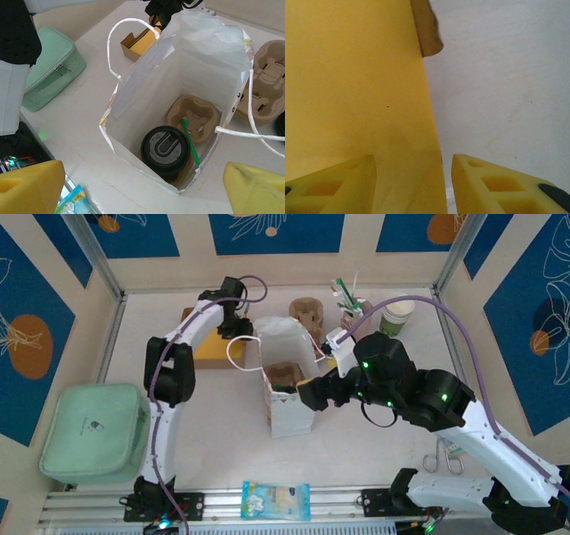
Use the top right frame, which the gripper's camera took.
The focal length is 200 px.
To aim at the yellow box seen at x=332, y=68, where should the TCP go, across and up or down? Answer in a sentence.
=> Adjust 4.5cm left and 3.3cm up.
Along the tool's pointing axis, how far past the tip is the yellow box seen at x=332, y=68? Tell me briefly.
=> Close to 3.8cm.
